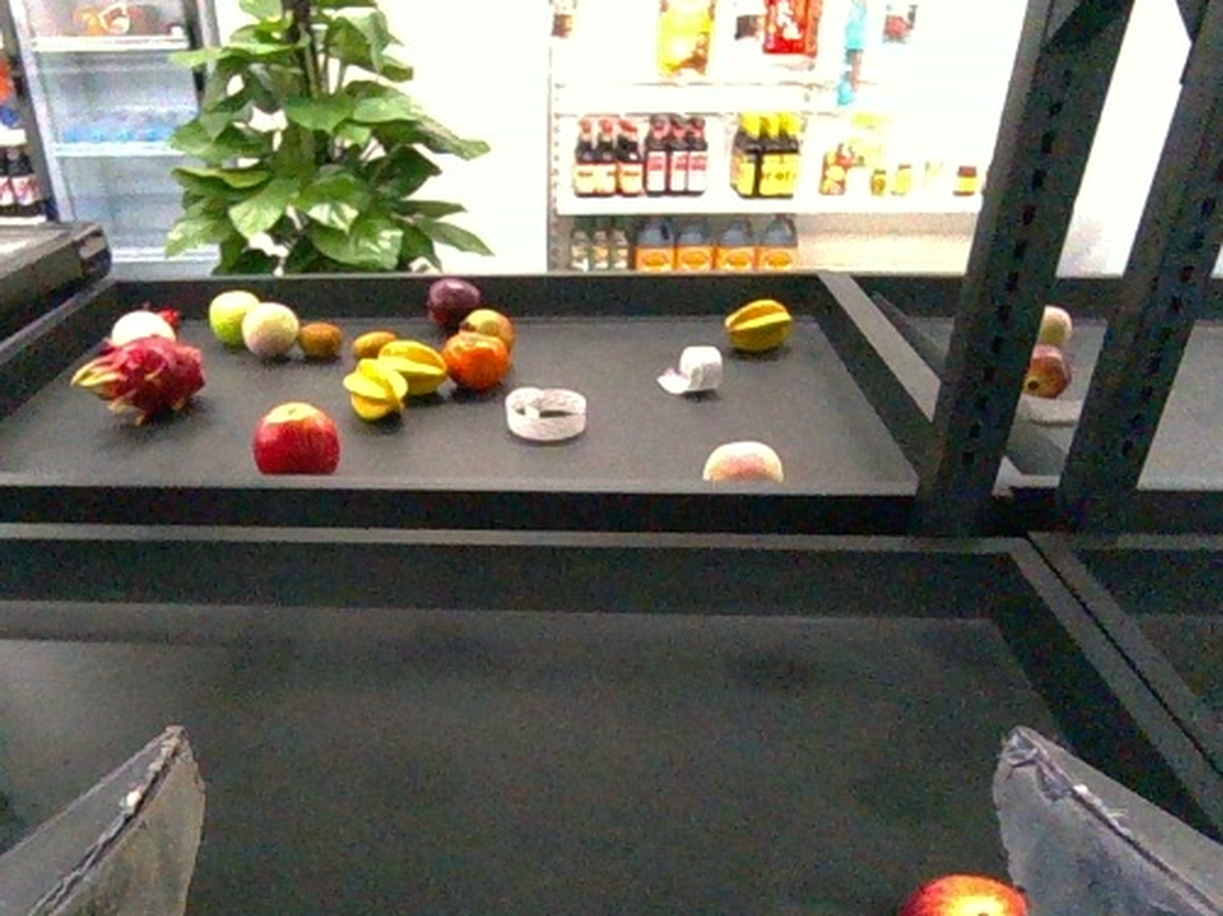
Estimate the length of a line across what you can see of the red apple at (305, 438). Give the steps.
Real span ≈ 8.7 cm
Edges: (255, 438), (338, 438)
Apparent span = 338 − 255 = 83 px
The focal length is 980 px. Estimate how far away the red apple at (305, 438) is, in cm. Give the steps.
Distance from the camera = focal length × real span / apparent span = 980 × 8.7 / 83 = 102.7 cm
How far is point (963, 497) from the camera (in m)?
0.832
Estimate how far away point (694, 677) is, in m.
0.780
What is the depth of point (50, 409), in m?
1.262
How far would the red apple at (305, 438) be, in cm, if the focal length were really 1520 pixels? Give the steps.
Distance from the camera = focal length × real span / apparent span = 1520 × 8.7 / 83 = 159.3 cm
